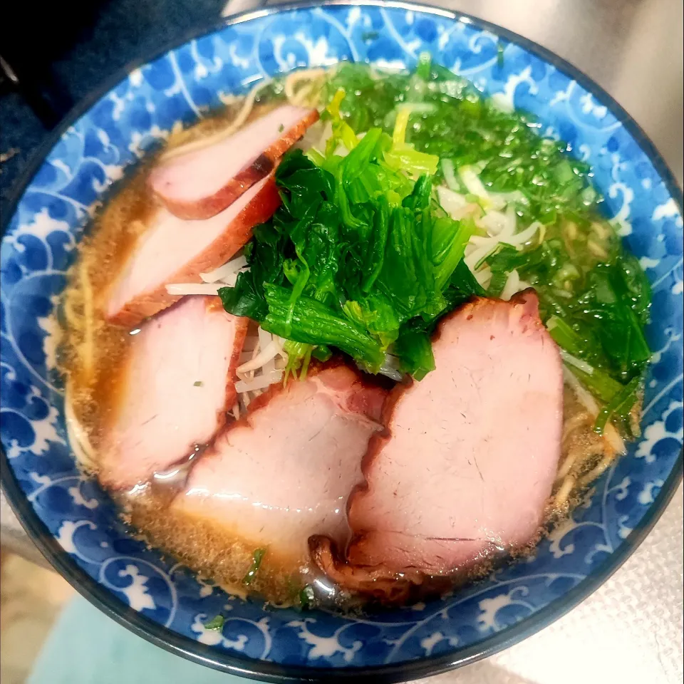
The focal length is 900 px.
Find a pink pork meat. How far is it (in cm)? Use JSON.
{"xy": [461, 451], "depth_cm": 26.7}
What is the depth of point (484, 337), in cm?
26.9
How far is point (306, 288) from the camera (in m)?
0.253
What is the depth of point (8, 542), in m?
0.284
